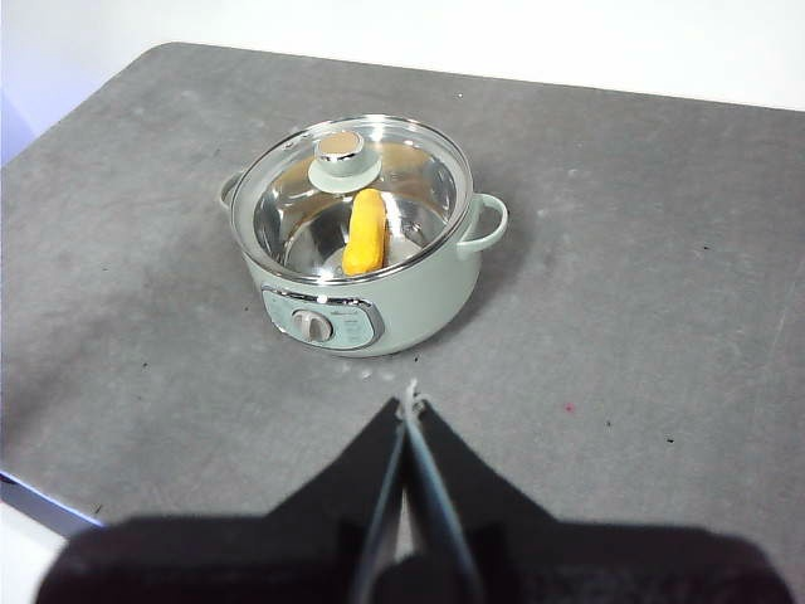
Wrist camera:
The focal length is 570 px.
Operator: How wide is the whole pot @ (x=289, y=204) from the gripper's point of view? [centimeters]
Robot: Just about 22.6cm.
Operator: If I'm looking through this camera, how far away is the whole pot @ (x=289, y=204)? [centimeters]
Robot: 62.5cm, roughly.
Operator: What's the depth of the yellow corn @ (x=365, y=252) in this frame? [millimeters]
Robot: It's roughly 583mm from the lens.
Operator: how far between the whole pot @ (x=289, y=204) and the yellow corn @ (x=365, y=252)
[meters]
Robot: Looks like 0.111m.
